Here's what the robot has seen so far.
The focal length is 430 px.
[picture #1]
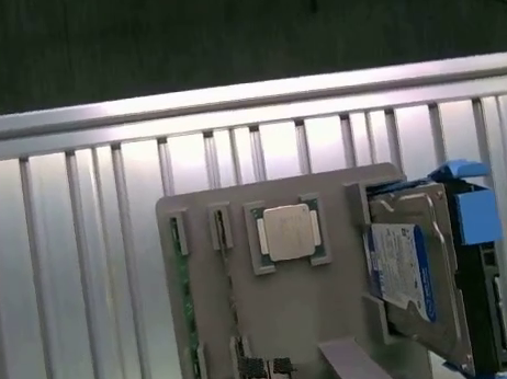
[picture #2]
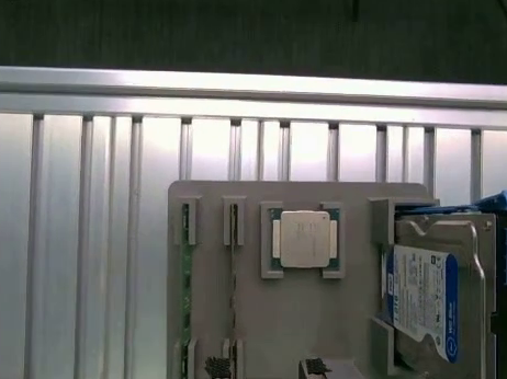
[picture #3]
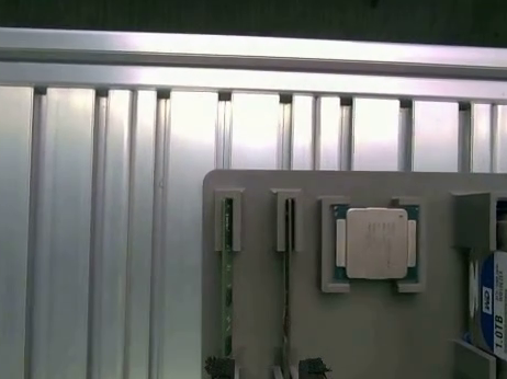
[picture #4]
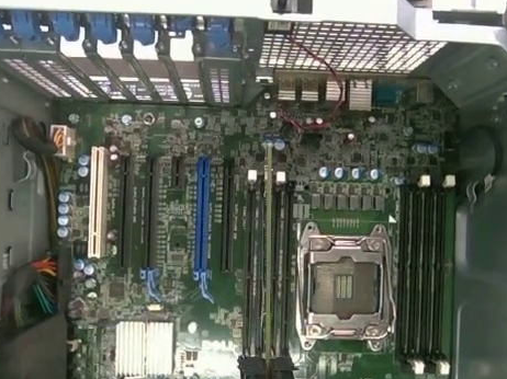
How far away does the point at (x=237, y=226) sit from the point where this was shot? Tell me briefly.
Roughly 34.7 centimeters from the viewpoint.
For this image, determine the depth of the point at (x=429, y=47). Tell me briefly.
Around 27.2 centimeters.
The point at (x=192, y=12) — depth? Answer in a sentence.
It's 20.2 centimeters away.
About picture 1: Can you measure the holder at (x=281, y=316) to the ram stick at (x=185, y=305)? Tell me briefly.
About 8.3 centimeters.
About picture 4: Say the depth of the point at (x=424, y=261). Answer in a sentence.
It's roughly 35.0 centimeters from the lens.
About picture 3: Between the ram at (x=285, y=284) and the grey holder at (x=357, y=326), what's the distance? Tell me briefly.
roughly 5.6 centimeters
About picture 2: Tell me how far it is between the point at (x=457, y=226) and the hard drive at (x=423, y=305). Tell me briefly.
Somewhere around 6.2 centimeters.
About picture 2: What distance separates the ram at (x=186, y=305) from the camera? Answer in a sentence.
Its depth is about 32.3 centimeters.
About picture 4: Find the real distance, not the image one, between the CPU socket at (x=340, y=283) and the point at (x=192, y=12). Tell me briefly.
Close to 23.4 centimeters.
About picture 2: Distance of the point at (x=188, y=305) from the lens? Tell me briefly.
Roughly 32.6 centimeters.
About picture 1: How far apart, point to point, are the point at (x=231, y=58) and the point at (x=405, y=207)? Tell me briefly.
Estimated: 106.9 centimeters.
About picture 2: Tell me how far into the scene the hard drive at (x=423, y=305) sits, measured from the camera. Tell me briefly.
Looks like 26.4 centimeters.
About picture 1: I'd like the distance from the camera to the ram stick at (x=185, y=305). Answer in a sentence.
The ram stick at (x=185, y=305) sits about 33.1 centimeters away.
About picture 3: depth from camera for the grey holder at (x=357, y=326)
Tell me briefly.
26.9 centimeters or so.
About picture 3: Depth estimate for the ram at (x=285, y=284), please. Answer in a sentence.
The ram at (x=285, y=284) sits about 25.8 centimeters away.
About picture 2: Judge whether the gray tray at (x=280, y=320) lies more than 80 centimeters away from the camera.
No.
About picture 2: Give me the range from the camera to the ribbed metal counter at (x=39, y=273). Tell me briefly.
Looks like 33.7 centimeters.
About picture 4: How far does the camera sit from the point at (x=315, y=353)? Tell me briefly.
34.3 centimeters or so.
